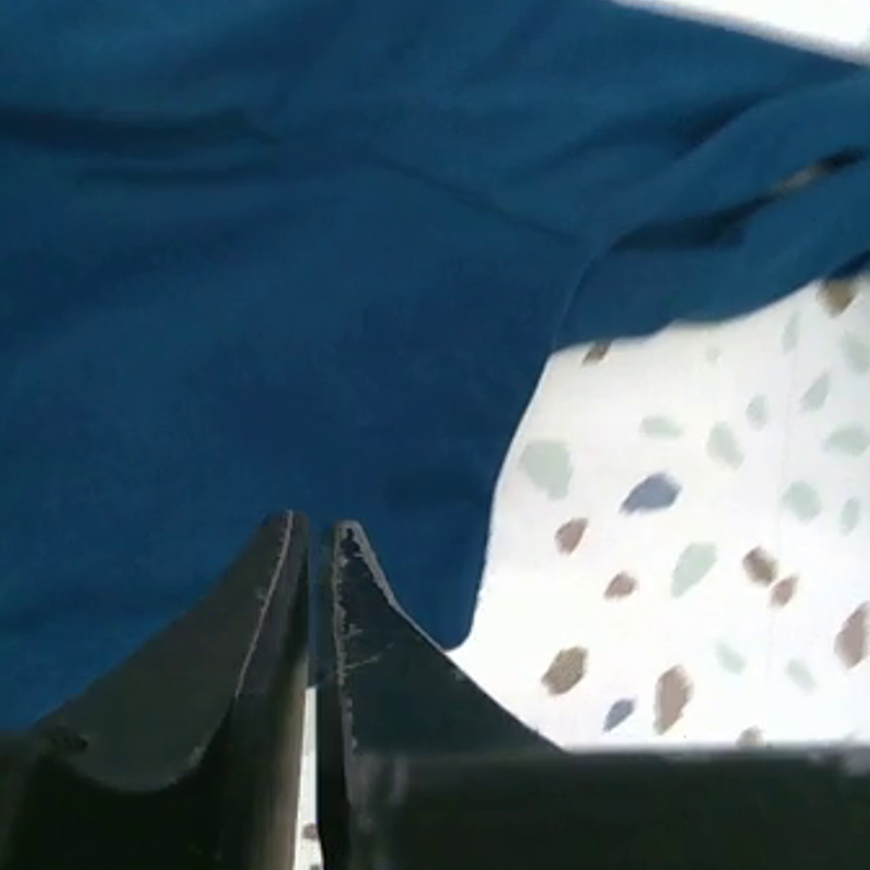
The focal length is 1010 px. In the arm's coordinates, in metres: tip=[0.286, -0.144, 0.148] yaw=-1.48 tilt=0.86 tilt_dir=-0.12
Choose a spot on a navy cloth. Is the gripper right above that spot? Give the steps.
Navy cloth: at (200, 208)
Where the gripper would land: (218, 459)
Offset right in the image ~ -0.005 m
Offset up in the image ~ 0.068 m
Image right, in the arm's axes = (cos(yaw), sin(yaw)) = (cos(-1.48), sin(-1.48)) = (0.091, -0.996)
Image up, in the arm's axes = (-sin(yaw), cos(yaw)) = (0.996, 0.091)
Move = offset right * image right + offset up * image up = -0.005 * (0.091, -0.996) + 0.068 * (0.996, 0.091) = (0.067, 0.011) m
Goal = tip + move = (0.286, -0.144) + (0.067, 0.011) = (0.353, -0.133) m
Distance to move = sqrt(0.067**2 + 0.011**2) = 0.068 m
Lined up (within 0.02 m)? 0.068 >= 0.02, so no
